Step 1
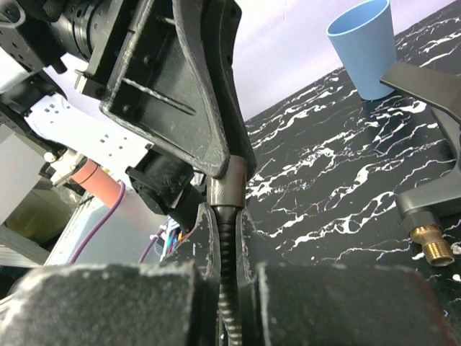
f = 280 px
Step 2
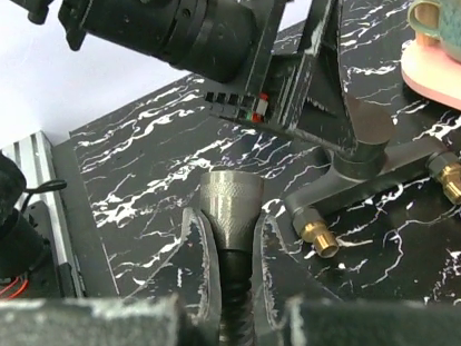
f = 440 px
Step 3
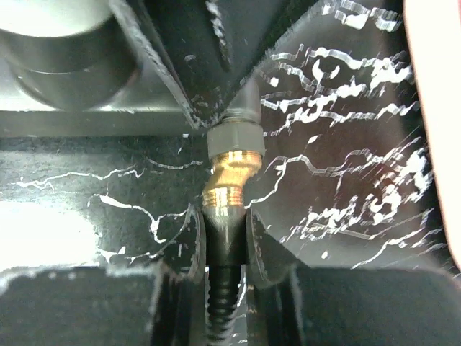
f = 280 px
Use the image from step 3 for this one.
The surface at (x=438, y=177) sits 29.4 cm from the camera.
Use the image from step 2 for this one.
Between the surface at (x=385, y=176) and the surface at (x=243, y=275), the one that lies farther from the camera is the surface at (x=385, y=176).
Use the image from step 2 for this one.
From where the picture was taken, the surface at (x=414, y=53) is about 55.7 cm away.
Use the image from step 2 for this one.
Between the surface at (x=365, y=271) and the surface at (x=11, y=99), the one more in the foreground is the surface at (x=365, y=271).
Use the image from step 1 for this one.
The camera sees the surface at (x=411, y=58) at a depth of 47.6 cm.
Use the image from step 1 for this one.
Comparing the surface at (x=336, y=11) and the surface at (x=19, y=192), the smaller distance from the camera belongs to the surface at (x=336, y=11).
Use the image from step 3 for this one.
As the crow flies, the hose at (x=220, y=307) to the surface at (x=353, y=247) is 18.6 cm.
